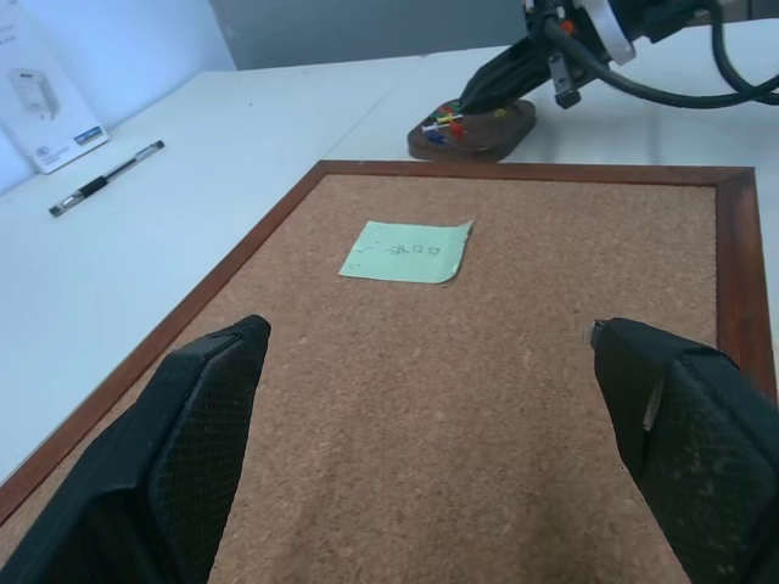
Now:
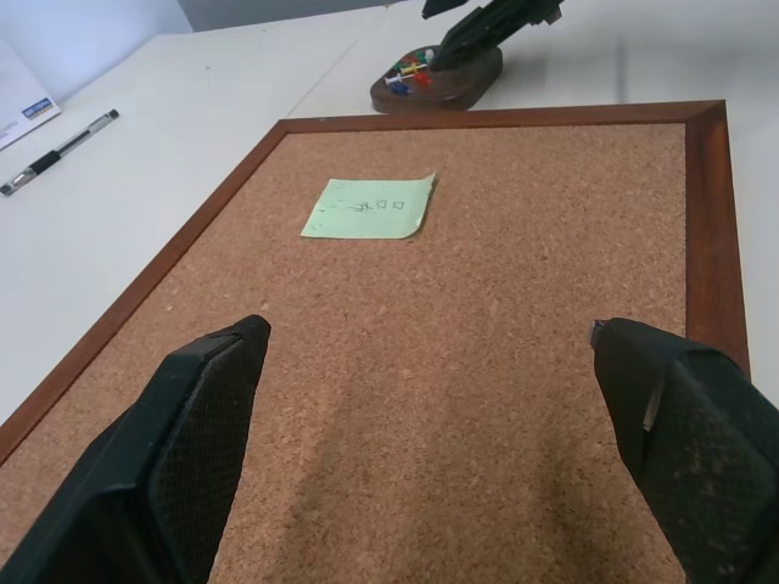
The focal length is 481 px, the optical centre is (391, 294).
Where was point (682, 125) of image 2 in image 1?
[712, 189]
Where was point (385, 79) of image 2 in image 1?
[421, 127]
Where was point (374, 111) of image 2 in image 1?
[410, 157]
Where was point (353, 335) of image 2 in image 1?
[389, 375]
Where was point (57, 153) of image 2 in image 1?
[105, 179]
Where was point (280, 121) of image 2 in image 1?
[320, 161]
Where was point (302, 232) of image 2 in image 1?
[340, 271]
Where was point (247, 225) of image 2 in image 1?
[287, 261]
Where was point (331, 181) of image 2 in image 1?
[369, 223]
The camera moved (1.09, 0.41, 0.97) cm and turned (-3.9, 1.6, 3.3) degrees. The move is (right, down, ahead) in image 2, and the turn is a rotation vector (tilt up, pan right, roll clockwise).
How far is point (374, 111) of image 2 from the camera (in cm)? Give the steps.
Match in image 1: (410, 157)
Lens distortion: small
Corrected for the turn = (410, 157) rotated by (3.9, -1.6, -3.3) degrees = (388, 120)
Disparity in x = 388 - 374 = 14 px
Pixels from centre = 388 - 391 = -3 px
Depth = (focal length * move right - pixels from centre * move ahead) / disparity = (481 * 1.09 - (-3) * 0.97) / 14 = (524.29 - (-2.91)) / 14 = 527.2 / 14 = 37.7 cm
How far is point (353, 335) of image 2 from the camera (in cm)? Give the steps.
Match in image 1: (389, 375)
Lens distortion: small
Corrected for the turn = (389, 375) rotated by (3.9, -1.6, -3.3) degrees = (379, 342)
Disparity in x = 379 - 353 = 26 px
Pixels from centre = 379 - 391 = -12 px
Depth = (focal length * move right - pixels from centre * move ahead) / disparity = (481 * 1.09 - (-12) * 0.97) / 26 = (524.29 - (-11.64)) / 26 = 535.93 / 26 = 20.6 cm
